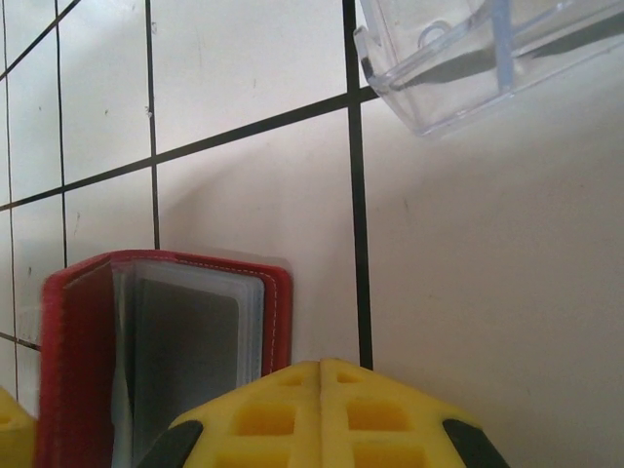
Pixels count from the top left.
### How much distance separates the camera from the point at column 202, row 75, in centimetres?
about 14.3 centimetres

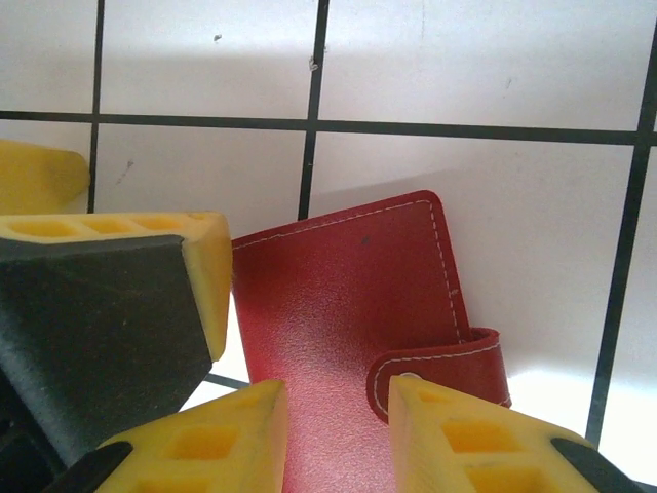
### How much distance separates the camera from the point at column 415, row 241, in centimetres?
about 12.0 centimetres

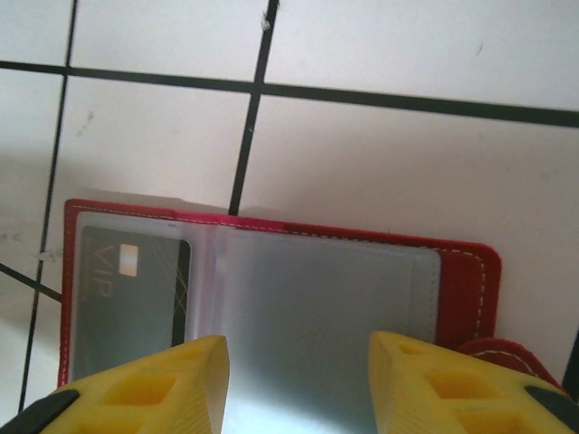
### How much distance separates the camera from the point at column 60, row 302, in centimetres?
about 16.1 centimetres

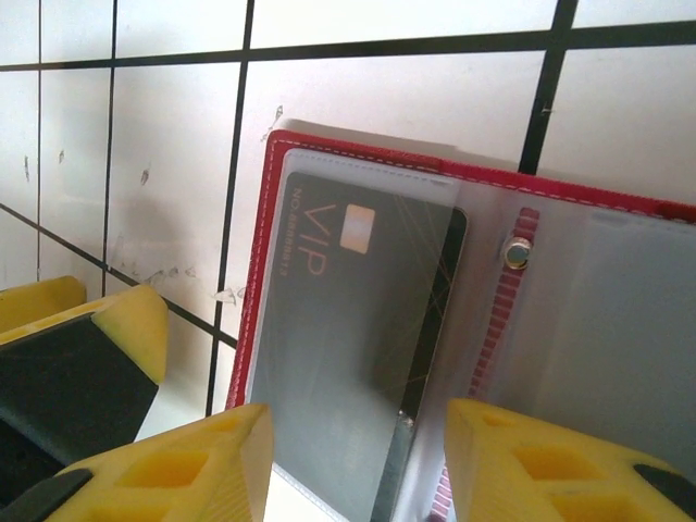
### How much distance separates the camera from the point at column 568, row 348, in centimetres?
about 8.5 centimetres

